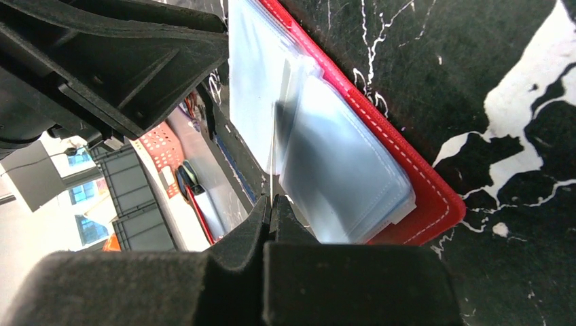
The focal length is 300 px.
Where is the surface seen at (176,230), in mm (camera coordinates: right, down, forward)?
(-845, 485, 2209)

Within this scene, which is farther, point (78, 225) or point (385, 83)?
point (78, 225)

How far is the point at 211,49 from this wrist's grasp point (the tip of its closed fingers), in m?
0.102

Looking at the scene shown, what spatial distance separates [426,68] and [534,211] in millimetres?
47

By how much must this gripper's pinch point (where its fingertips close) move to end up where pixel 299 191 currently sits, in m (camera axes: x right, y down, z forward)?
(0.014, -0.003, 0.016)

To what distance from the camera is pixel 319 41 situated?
12.1 centimetres

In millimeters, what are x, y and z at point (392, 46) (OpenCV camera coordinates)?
(32, -37, 91)

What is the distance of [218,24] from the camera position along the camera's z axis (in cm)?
19.6

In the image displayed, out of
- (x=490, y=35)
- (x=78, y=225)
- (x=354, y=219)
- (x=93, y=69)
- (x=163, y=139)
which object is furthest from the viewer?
(x=78, y=225)

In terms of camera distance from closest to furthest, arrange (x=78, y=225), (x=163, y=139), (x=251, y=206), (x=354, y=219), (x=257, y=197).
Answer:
(x=354, y=219) < (x=257, y=197) < (x=251, y=206) < (x=163, y=139) < (x=78, y=225)

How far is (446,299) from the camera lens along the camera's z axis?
0.030 metres

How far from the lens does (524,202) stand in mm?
75

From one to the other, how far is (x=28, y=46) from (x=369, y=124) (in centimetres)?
15.1

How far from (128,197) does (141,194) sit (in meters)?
0.103

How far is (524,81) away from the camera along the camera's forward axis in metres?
0.065

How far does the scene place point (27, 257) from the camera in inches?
91.36

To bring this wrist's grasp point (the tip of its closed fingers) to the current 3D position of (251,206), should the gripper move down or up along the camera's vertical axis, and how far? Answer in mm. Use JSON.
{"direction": "down", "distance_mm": 27}

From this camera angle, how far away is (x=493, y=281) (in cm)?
9.2

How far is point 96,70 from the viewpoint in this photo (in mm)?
157

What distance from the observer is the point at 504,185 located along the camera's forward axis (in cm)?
7.8

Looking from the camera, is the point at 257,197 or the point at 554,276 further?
the point at 257,197

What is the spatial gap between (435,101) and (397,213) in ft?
0.134

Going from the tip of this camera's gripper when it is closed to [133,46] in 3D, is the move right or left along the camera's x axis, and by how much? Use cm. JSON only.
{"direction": "left", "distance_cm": 7.6}

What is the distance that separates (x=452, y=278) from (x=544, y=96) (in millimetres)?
72

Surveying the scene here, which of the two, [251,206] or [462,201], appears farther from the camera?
[251,206]

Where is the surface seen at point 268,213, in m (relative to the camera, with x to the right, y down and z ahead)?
(-0.008, 0.019, 0.115)

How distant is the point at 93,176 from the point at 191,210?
2.392m
